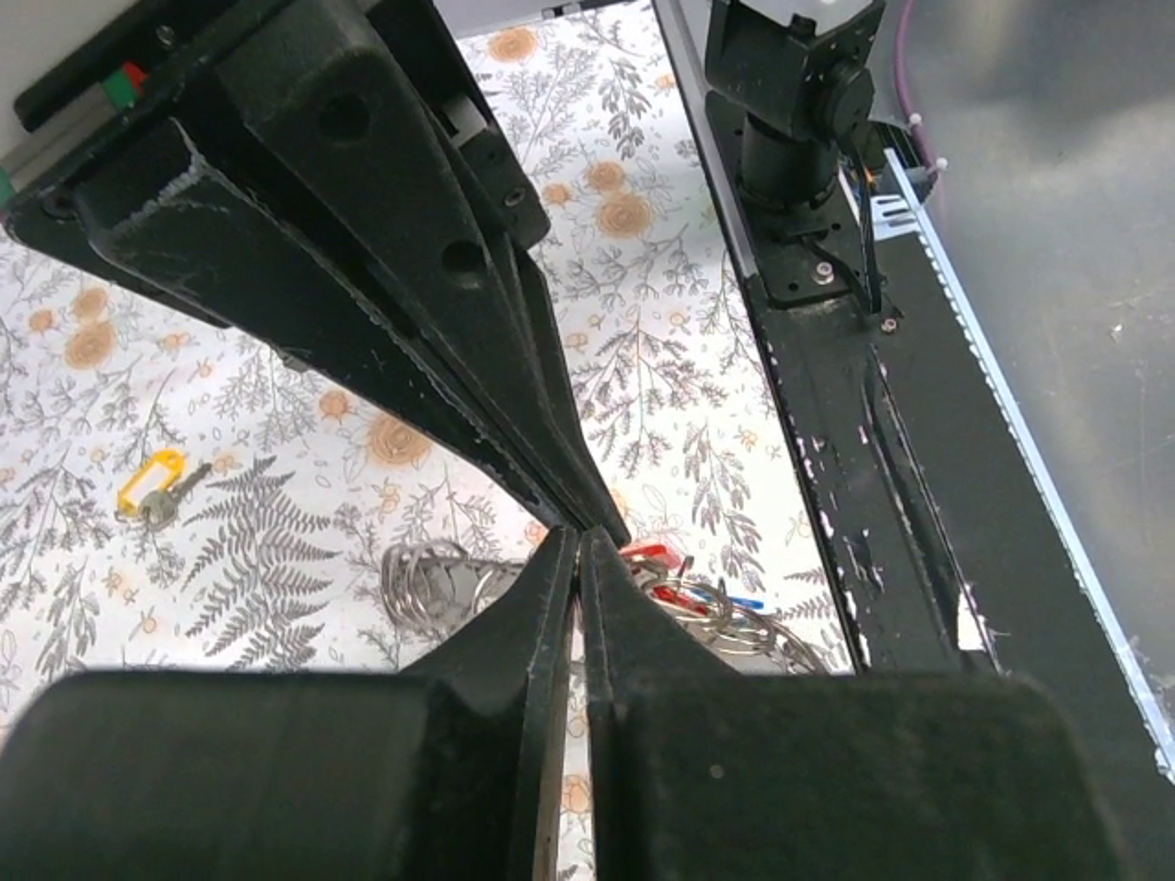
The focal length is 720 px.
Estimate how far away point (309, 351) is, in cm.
12.7
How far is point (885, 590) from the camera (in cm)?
38.5
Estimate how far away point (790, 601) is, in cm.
38.9
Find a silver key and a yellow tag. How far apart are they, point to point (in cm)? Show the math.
Silver key: pixel (160, 505), depth ≈ 45.9 cm
Yellow tag: pixel (160, 468), depth ≈ 46.8 cm
Offset across the image ≈ 2.4 cm
Depth offset = 46.8 − 45.9 = 0.9 cm
Straight-line distance = √(offset across the image² + depth offset²) = √(2.4² + 0.9²) = 2.6 cm
